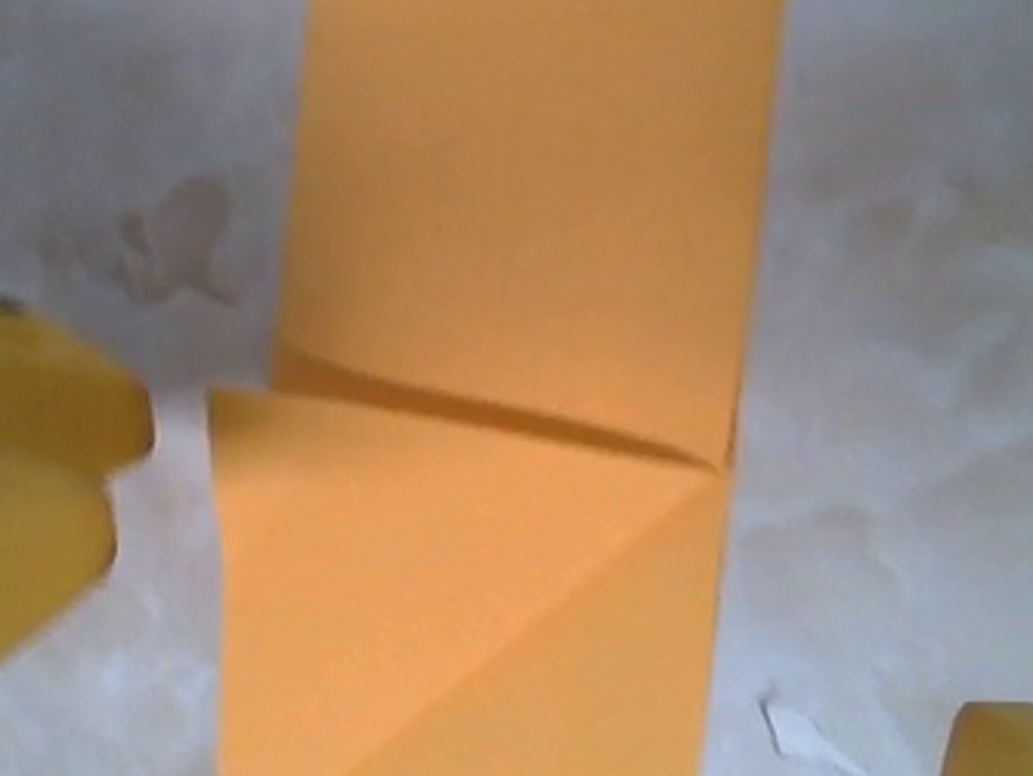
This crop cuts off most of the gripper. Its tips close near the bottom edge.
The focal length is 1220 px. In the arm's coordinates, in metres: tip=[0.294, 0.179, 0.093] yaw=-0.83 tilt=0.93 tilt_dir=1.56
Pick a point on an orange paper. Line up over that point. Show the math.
Orange paper: at (471, 496)
Where the gripper would land: (885, 647)
Offset right in the image ~ -0.067 m
Offset up in the image ~ 0.018 m
Image right, in the arm's axes = (cos(yaw), sin(yaw)) = (cos(-0.83), sin(-0.83)) = (0.675, -0.738)
Image up, in the arm's axes = (-sin(yaw), cos(yaw)) = (0.738, 0.675)
Move = offset right * image right + offset up * image up = -0.067 * (0.675, -0.738) + 0.018 * (0.738, 0.675) = (-0.032, 0.062) m
New position = tip + move = (0.294, 0.179) + (-0.032, 0.062) = (0.262, 0.241) m
Distance to move = sqrt((-0.032)**2 + 0.062**2) = 0.070 m
Lined up before the move (within 0.02 m)? 0.070 >= 0.02, so no
